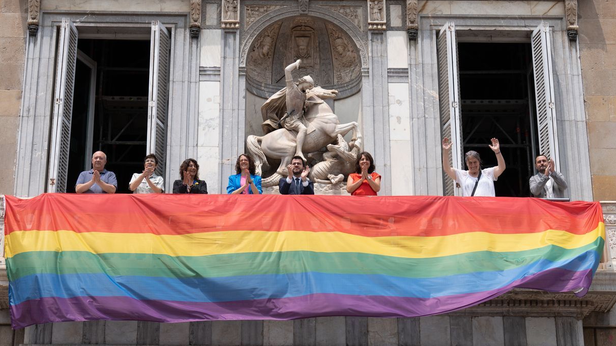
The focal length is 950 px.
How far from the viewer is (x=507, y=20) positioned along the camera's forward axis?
1965cm

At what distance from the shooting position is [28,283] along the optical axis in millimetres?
14819

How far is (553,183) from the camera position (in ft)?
55.8

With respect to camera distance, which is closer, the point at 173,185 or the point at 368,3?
the point at 173,185

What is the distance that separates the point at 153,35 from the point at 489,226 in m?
7.92

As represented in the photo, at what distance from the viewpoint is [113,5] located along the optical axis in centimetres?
1960

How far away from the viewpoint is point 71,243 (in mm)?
15061

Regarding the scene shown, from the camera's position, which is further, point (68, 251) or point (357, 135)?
point (357, 135)

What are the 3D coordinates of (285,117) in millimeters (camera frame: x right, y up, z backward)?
(-464, 1136, -19454)

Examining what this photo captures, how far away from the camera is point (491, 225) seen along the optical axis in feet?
50.7

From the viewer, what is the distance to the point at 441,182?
18.3 meters

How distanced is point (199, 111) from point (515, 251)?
701 cm

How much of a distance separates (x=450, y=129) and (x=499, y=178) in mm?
8836

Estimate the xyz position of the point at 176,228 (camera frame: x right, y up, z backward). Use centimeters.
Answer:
(-211, -89, -1528)

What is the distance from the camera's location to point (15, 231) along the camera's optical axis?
15226mm

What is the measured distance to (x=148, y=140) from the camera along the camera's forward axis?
722 inches

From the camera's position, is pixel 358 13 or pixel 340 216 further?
pixel 358 13

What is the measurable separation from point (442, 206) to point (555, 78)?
520cm

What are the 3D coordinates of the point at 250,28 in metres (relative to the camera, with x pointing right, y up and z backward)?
(-1.19, 2.96, -19.61)

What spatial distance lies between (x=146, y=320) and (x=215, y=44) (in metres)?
6.86

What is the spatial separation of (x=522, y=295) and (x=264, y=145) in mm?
6172
